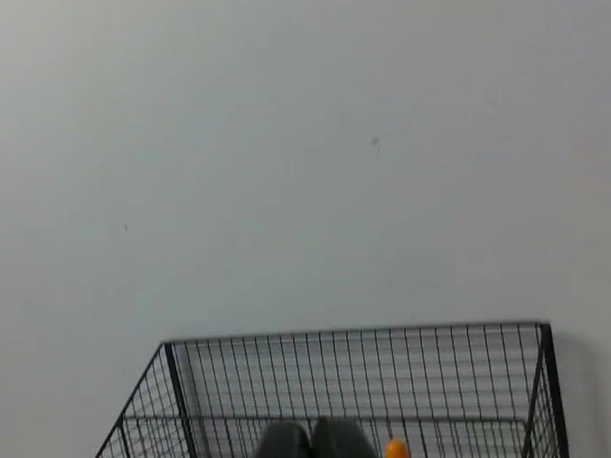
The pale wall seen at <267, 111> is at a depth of 62.7 centimetres.
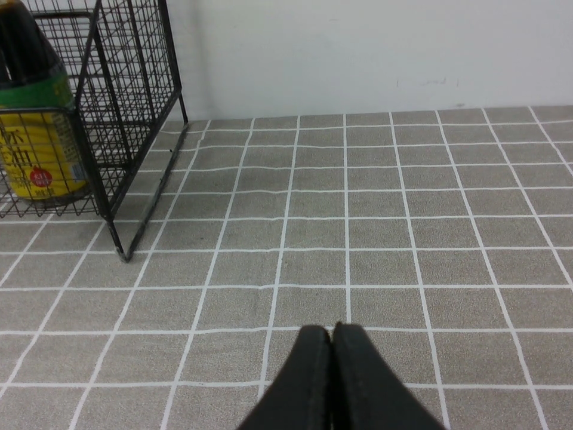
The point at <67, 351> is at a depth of 33.1 centimetres.
